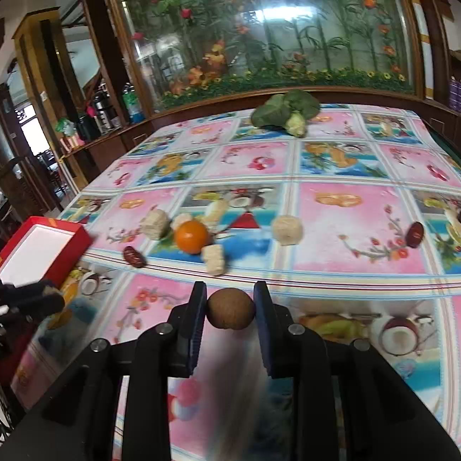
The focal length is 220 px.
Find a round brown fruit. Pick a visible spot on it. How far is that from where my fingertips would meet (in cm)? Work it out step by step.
Where the fingertips would meet: at (230, 294), depth ≈ 12.9 cm
Round brown fruit: at (231, 307), depth ≈ 10.3 cm
Ahead = object depth − fingertip depth = 10.3 − 12.9 = -2.6 cm
Right of the fingertips ≈ 0.0 cm
Down from the fingertips ≈ 0.0 cm
Distance = √(ahead² + right² + down²) = √((-2.6)² + 0.0² + 0.0²) = 2.6 cm
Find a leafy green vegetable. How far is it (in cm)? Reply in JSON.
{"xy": [284, 112], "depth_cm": 34.4}
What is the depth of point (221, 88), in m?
1.106
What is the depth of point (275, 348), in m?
0.070
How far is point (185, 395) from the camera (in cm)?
10.8
